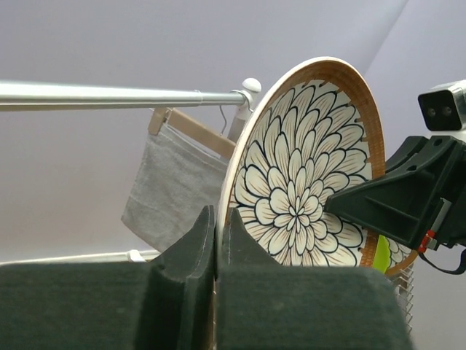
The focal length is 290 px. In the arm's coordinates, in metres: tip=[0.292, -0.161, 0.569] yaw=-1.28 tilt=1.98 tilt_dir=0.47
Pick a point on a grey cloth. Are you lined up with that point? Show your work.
Grey cloth: at (180, 178)
Spot straight below the gripper: (222, 214)
Error right in the picture ≈ -0.033 m
Error up in the picture ≈ 0.329 m
Picture right, in the arm's axes = (cos(yaw), sin(yaw)) = (cos(-1.28), sin(-1.28)) = (0.287, -0.958)
Picture up, in the arm's axes = (-sin(yaw), cos(yaw)) = (0.958, 0.287)
Move = error right × picture right + error up × picture up = -0.033 × (0.287, -0.958) + 0.329 × (0.958, 0.287) = (0.306, 0.126) m
Target = tip + move = (0.292, -0.161) + (0.306, 0.126) = (0.598, -0.035) m
Length of the move = √(0.306² + 0.126²) = 0.331 m
Lined up (within 0.02 m)? 0.331 ≥ 0.02, so no
